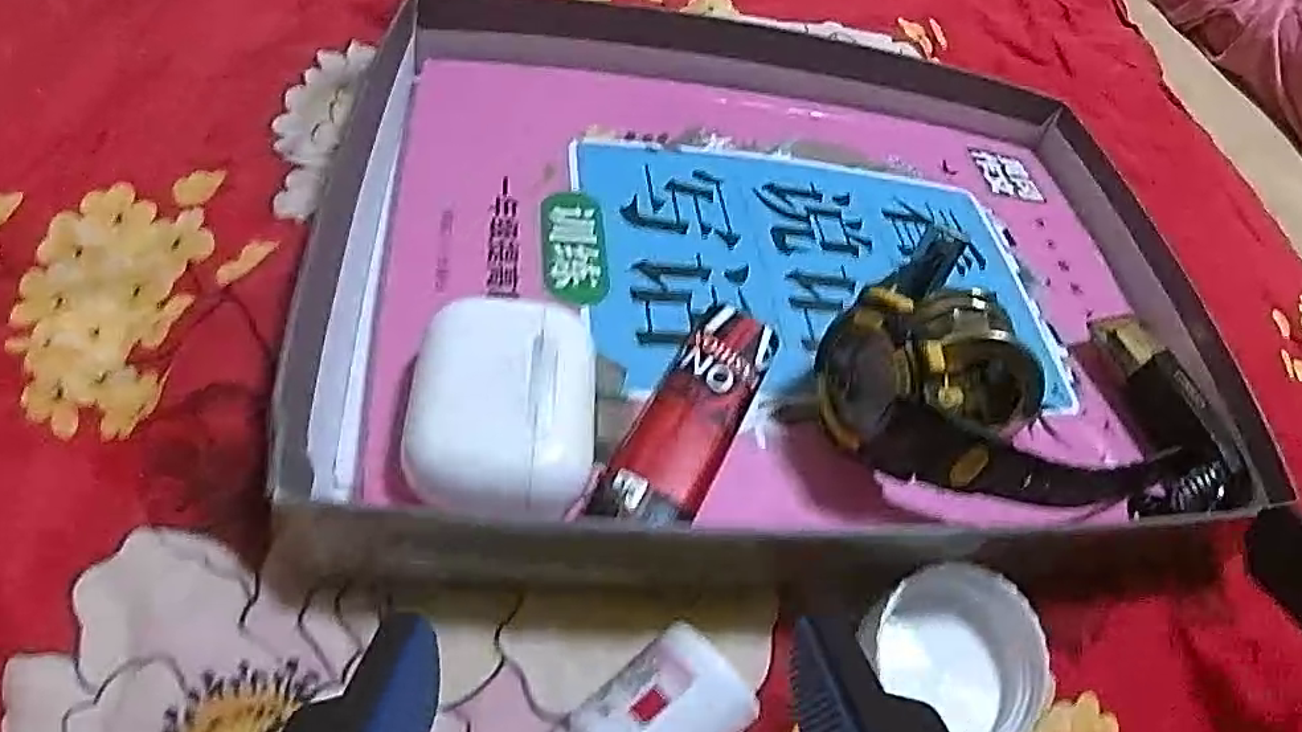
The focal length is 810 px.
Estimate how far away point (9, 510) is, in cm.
15.8
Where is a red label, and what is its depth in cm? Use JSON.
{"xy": [649, 703], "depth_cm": 15.1}
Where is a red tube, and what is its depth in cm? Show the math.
Pixel: (688, 421)
Opposite edges: (646, 401), (727, 454)
Size in pixels = √((727 - 646)² + (454 - 401)²) = 97 px
Physical size ≈ 2.4 cm
Depth = focal length · physical size / size in pixels = 810 · 2.4 / 97 = 20.0 cm
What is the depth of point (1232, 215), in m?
0.384
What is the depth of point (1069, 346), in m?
0.266
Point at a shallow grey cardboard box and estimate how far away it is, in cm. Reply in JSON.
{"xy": [1026, 539], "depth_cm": 18.0}
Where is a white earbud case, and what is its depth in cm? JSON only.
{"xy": [496, 421], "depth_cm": 18.0}
